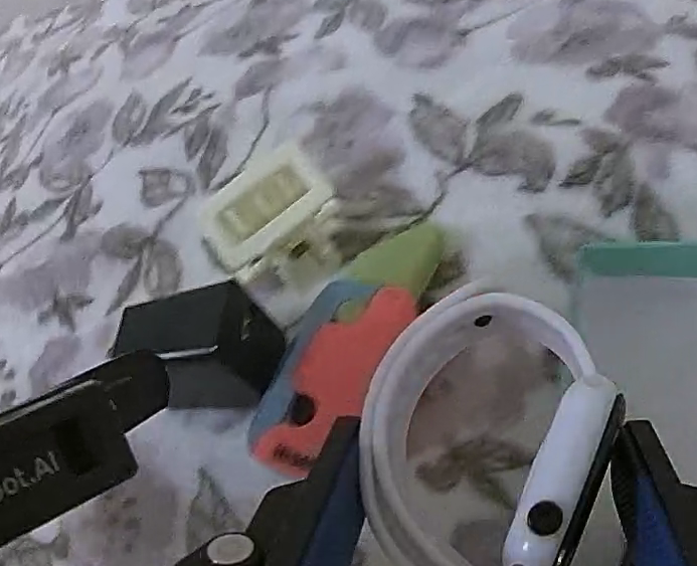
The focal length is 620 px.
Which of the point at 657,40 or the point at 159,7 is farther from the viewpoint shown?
the point at 159,7

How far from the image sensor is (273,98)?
32.1 cm

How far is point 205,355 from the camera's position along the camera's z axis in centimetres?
19.2

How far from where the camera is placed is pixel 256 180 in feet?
0.808

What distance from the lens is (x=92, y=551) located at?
212mm

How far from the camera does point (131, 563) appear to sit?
204 mm

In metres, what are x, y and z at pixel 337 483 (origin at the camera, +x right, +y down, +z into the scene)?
(-0.003, 0.033, 0.099)

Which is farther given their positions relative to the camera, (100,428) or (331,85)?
(331,85)

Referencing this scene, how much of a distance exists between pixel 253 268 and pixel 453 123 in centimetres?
10.7

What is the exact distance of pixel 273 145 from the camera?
300mm

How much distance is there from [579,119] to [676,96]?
0.046 meters

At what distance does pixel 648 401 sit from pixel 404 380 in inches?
3.52

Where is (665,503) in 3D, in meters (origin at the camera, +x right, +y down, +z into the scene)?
(0.046, 0.034, 0.079)

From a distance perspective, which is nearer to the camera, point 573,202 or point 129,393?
point 129,393

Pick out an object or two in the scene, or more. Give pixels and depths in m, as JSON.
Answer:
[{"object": "white smartwatch", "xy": [566, 482], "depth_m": 0.103}]

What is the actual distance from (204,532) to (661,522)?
0.165 meters

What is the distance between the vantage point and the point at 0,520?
101 millimetres

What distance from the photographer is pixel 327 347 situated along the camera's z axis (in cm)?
20.2
